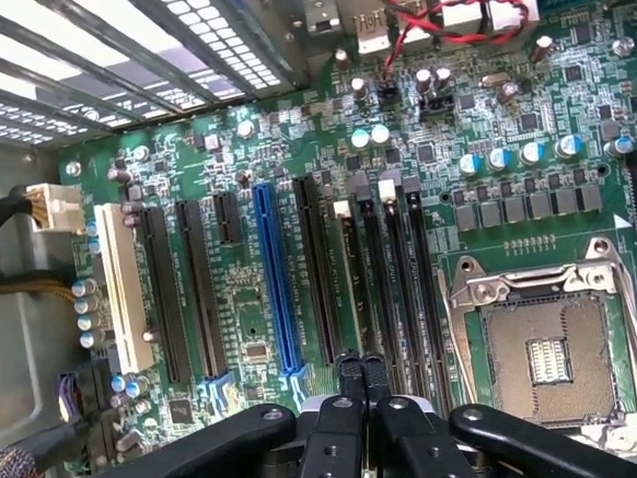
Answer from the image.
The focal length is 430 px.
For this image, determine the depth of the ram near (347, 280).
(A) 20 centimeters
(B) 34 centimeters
A
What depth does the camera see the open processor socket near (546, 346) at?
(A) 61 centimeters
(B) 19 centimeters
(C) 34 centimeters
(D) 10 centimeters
B
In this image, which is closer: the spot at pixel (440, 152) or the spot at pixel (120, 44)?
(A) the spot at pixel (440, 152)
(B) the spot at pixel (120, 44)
B
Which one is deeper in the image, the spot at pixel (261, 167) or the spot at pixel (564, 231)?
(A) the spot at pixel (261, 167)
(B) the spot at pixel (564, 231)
A
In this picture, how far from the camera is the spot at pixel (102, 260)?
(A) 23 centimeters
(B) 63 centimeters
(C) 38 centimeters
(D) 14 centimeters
A
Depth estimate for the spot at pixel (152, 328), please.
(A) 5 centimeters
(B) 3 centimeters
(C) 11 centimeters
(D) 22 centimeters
D
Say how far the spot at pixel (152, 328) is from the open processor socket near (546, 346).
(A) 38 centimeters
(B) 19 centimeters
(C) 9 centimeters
B
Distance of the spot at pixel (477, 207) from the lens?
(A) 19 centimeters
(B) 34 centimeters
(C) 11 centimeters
A
